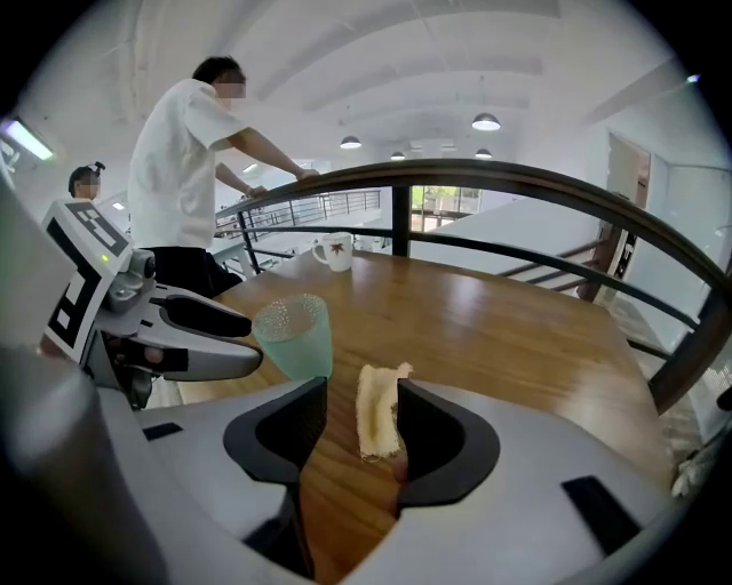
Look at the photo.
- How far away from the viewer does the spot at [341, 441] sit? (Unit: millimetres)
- 139 mm
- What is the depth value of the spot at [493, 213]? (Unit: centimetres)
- 137.8 cm
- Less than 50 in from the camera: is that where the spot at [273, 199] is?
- yes
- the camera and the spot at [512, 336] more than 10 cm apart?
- yes
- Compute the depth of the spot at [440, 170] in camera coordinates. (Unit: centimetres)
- 39.7 cm
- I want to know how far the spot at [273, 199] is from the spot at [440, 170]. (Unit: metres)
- 0.864 m
